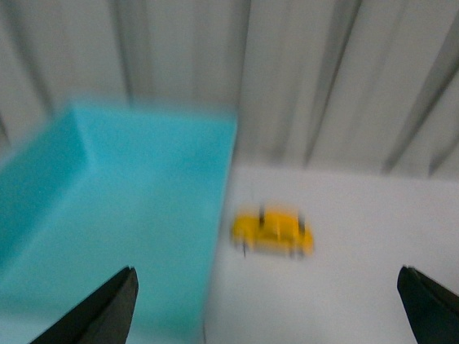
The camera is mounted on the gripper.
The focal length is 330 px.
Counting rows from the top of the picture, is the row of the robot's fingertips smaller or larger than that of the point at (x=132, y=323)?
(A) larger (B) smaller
(B) smaller
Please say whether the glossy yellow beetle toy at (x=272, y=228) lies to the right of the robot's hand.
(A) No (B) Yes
(B) Yes
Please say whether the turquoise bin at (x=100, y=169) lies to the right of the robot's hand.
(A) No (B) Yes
(A) No
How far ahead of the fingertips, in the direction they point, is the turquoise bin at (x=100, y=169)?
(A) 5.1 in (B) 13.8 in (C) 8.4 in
(B) 13.8 in
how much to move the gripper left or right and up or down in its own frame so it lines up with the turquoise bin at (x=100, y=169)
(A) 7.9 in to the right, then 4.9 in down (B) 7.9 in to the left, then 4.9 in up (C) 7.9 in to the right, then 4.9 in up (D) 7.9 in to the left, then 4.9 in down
(D) 7.9 in to the left, then 4.9 in down
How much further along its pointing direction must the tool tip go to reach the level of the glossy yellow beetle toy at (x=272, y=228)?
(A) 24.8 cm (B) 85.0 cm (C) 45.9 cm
(A) 24.8 cm
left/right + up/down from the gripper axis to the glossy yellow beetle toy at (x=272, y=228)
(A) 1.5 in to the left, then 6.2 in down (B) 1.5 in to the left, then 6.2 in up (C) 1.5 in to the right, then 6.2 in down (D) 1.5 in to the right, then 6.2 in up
(C) 1.5 in to the right, then 6.2 in down
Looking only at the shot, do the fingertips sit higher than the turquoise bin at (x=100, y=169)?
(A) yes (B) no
(B) no
